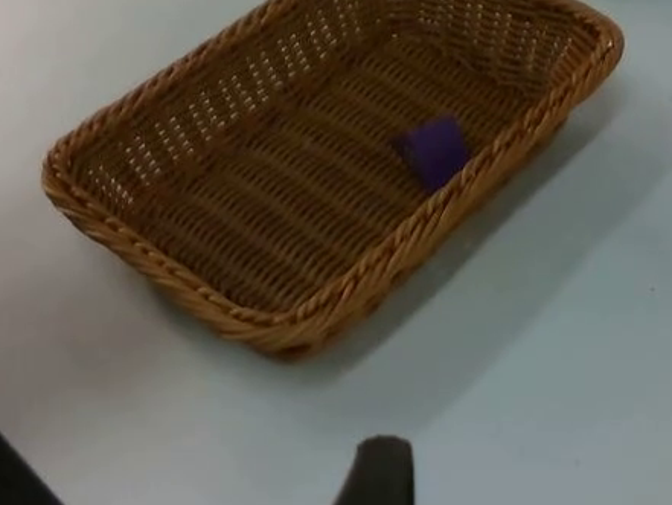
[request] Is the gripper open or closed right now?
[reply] It looks open.
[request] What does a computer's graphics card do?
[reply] It handles the calculations needed to draw images and video on the screen.
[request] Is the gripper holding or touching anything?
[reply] No, the gripper doesn't appear to be holding or touching anything.
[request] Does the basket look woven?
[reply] Yes, it does.
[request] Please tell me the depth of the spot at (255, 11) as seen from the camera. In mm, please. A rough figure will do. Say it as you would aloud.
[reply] Five hundred sixty-seven millimetres
